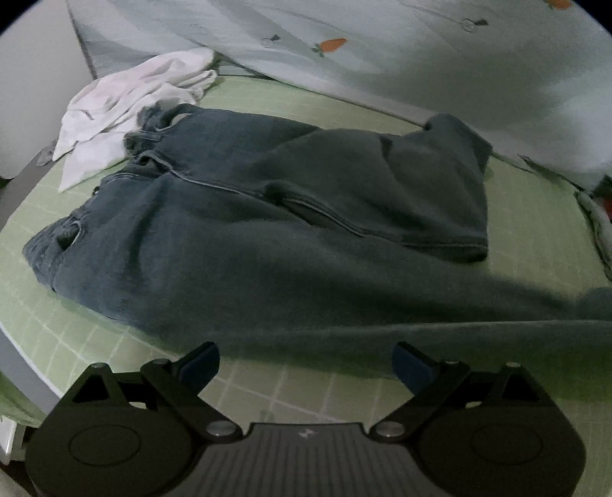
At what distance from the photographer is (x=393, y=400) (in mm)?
206

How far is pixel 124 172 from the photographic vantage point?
0.297 m

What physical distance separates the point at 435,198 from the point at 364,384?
205mm

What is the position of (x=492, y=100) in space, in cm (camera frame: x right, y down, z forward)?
(35.1, -32.9, 38.6)

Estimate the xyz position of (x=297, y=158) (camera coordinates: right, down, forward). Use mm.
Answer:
(-12, -126, 300)

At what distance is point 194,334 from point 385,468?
0.206m

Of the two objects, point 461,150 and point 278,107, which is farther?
point 278,107

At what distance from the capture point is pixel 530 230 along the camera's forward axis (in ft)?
1.059

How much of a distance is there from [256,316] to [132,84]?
0.523m

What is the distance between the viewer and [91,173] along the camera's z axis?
345 mm

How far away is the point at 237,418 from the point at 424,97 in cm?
58.4

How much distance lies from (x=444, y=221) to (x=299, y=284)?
170 mm

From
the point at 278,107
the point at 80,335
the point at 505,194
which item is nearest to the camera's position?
the point at 80,335

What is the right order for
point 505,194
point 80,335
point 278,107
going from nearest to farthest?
point 80,335 → point 505,194 → point 278,107

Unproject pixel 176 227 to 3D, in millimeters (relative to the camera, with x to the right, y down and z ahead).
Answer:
(-128, -44, 255)

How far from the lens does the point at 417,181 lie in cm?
28.3

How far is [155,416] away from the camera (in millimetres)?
58

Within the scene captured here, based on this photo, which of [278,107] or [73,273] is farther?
[278,107]

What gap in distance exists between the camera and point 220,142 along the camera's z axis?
0.334 m

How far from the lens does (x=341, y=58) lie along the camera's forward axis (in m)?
0.438

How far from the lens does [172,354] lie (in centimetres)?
21.7

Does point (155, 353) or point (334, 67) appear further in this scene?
point (334, 67)

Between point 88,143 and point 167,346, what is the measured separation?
417 mm
